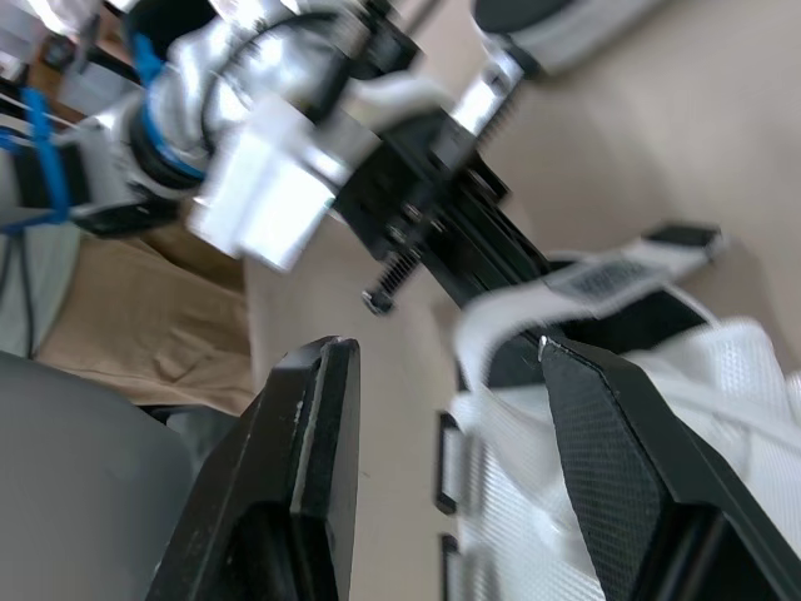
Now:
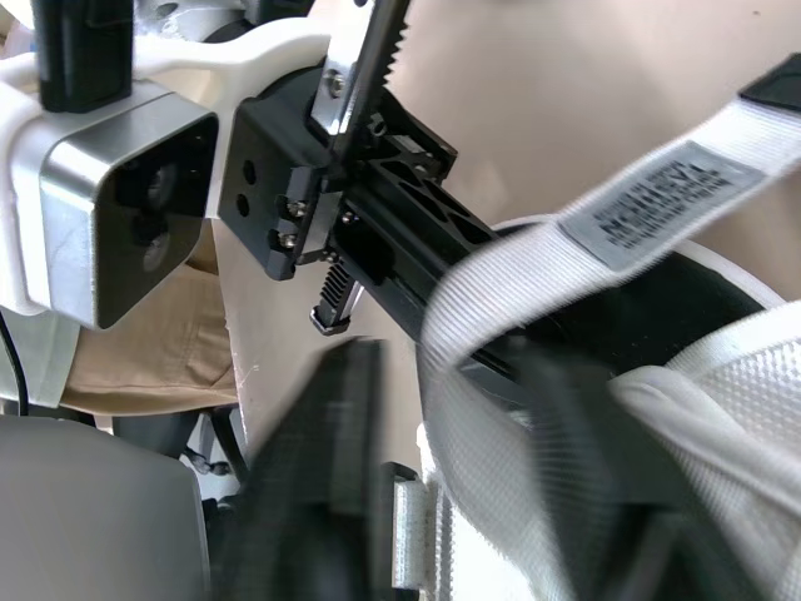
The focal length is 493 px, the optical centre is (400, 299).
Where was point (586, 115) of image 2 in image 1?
[604, 183]
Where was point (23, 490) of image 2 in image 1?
[55, 430]
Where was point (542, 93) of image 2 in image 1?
[571, 161]
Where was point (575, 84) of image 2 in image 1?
[598, 159]
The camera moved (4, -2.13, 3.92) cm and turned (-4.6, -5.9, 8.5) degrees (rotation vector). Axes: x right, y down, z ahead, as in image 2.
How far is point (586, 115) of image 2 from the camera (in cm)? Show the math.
Match in image 1: (604, 183)
Lens distortion: small
With the camera's turn undone = (604, 183) rotated by (4.6, 5.9, -8.5) degrees = (648, 98)
Disparity in x = 648 - 586 = 62 px
Pixels from centre = 648 - 400 = 248 px
Depth = (focal length * move right - pixels from centre * move ahead) / disparity = (493 * 4 - 248 * 3.92) / 62 = (1972 - 972.16) / 62 = 999.84 / 62 = 16.1 cm
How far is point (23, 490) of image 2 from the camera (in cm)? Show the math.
Match in image 1: (55, 430)
Lens distortion: small
With the camera's turn undone = (55, 430) rotated by (4.6, 5.9, -8.5) degrees = (150, 424)
Disparity in x = 150 - 23 = 127 px
Pixels from centre = 150 - 400 = -250 px
Depth = (focal length * move right - pixels from centre * move ahead) / disparity = (493 * 4 - (-250) * 3.92) / 127 = (1972 - (-980)) / 127 = 2952 / 127 = 23.2 cm
